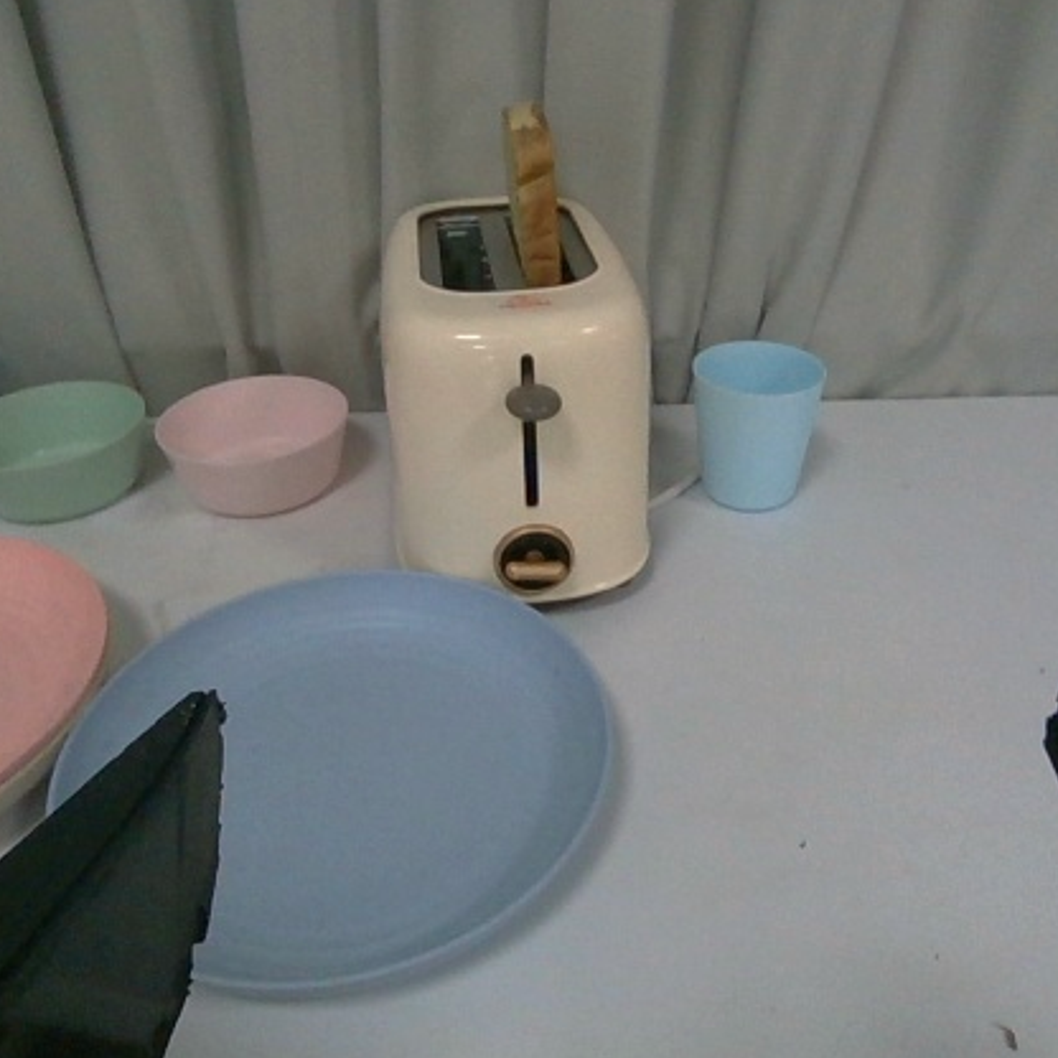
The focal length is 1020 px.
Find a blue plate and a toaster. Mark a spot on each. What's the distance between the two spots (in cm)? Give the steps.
Blue plate: at (418, 736), depth ≈ 44.8 cm
Toaster: at (520, 387), depth ≈ 44.9 cm
Gap in the image plane ≈ 16.1 cm
Depth gap = 44.9 − 44.8 = 0.1 cm
Straight-line distance = √(gap in the image plane² + depth gap²) = √(16.1² + 0.1²) = 16.1 cm
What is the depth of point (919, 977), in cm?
35.1
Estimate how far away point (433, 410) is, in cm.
46.8
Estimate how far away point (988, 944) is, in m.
0.36
